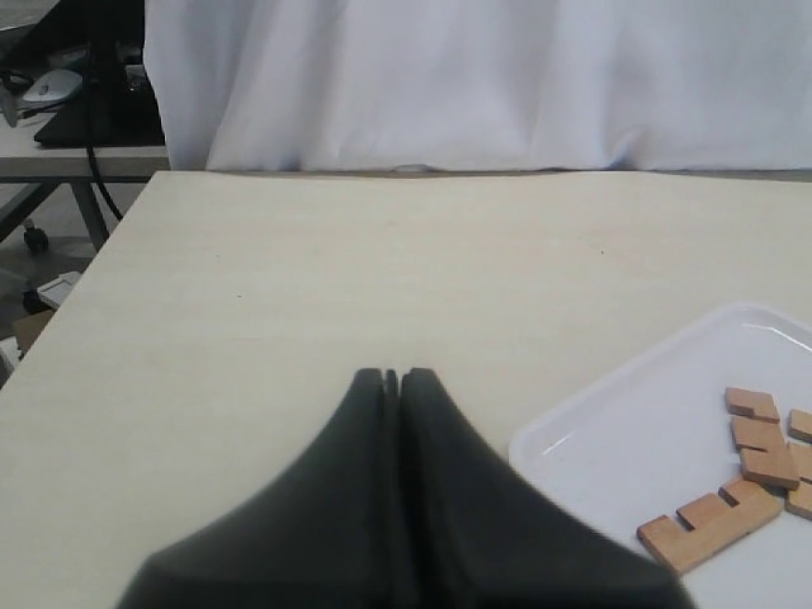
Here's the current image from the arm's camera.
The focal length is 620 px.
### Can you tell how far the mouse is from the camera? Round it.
About 0.72 m from the camera.

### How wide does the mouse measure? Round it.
Maybe 0.06 m.

